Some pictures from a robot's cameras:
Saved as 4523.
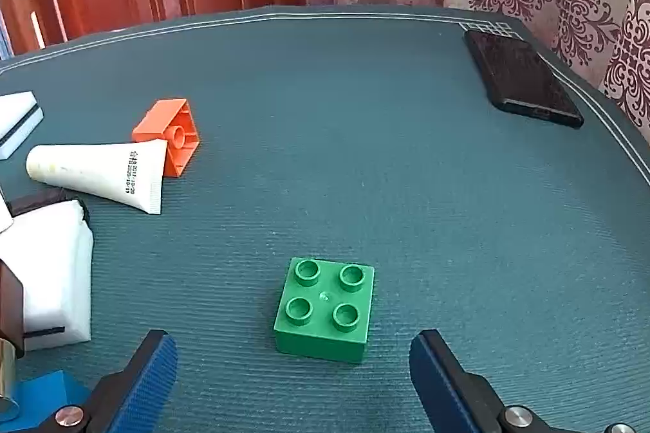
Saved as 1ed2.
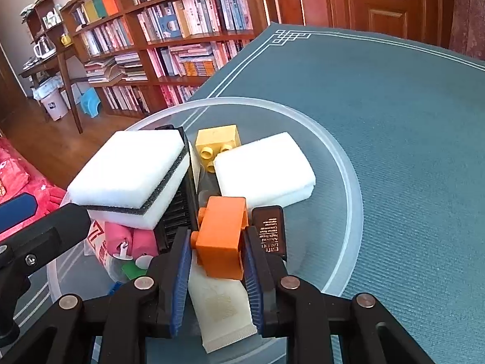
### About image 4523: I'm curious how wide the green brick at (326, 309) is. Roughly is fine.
0.03 metres

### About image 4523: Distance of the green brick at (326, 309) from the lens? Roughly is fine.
0.13 metres

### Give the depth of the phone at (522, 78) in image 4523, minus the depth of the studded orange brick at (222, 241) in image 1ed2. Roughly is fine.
0.15 metres

